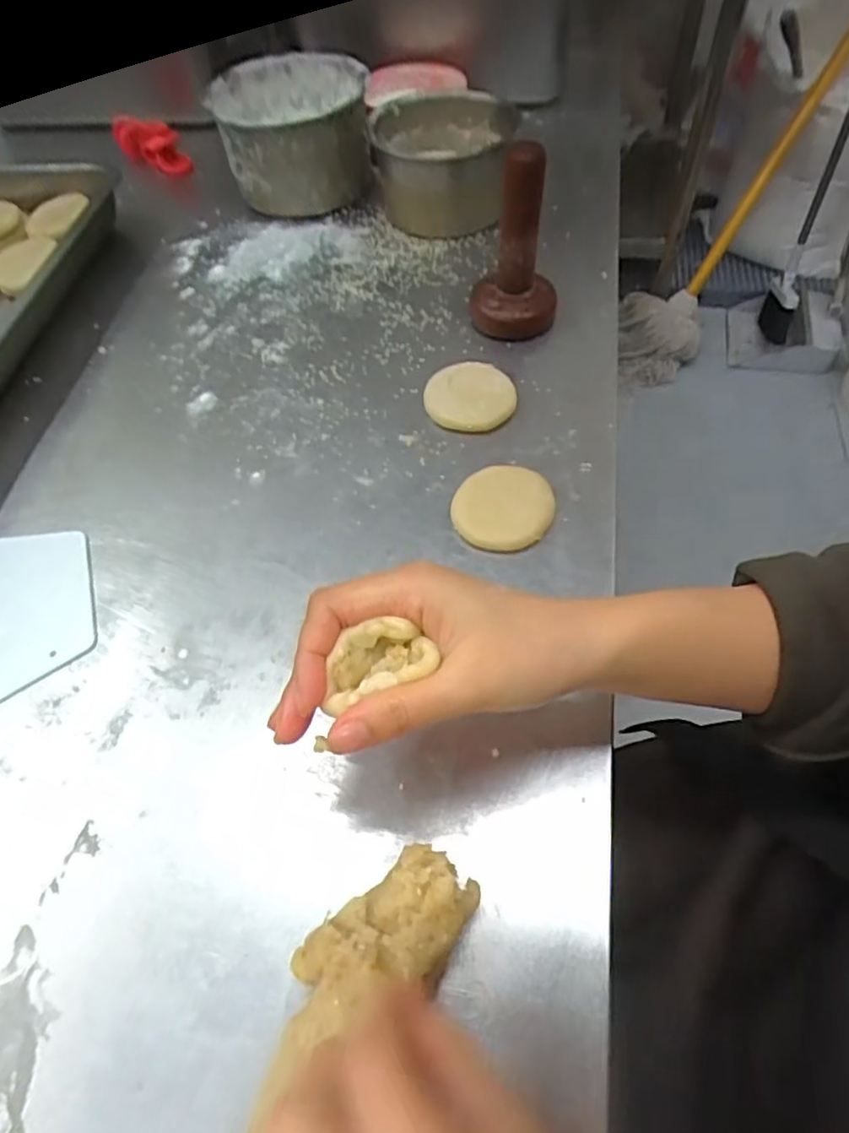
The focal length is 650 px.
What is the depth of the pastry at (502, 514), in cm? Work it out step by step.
Endpoints: (449, 509), (556, 509)
Physical size ≈ 6.8 cm
Size in the image = 556 - 449 = 107 px
Depth = focal length × physical size / size in the image = 650 × 6.8 / 107 = 41.3 cm
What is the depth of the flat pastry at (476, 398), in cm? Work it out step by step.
Endpoints: (423, 397), (517, 397)
Physical size ≈ 6.9 cm
Size in the image = 517 - 423 = 94 px
Depth = focal length × physical size / size in the image = 650 × 6.9 / 94 = 47.7 cm
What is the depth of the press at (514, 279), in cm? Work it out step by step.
Endpoints: (514, 141), (514, 342)
Physical size ≈ 15.1 cm
Size in the image = 342 - 141 = 201 px
Depth = focal length × physical size / size in the image = 650 × 15.1 / 201 = 48.8 cm
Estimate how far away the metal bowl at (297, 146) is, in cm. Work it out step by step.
Endpoints: (292, 52), (293, 219)
Physical size ≈ 16.3 cm
Size in the image = √((293 - 292)² + (219 - 52)²) = 167 px
Depth = focal length × physical size / size in the image = 650 × 16.3 / 167 = 63.4 cm
